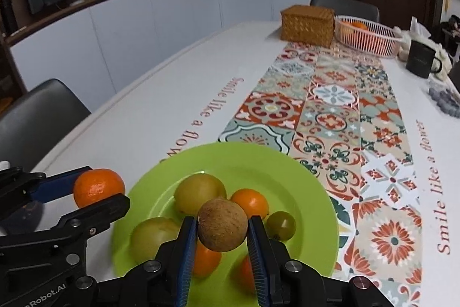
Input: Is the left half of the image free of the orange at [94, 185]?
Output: No.
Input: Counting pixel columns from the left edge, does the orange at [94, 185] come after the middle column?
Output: No.
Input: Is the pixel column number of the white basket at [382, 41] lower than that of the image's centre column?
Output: No.
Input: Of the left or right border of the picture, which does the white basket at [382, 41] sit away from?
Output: Left.
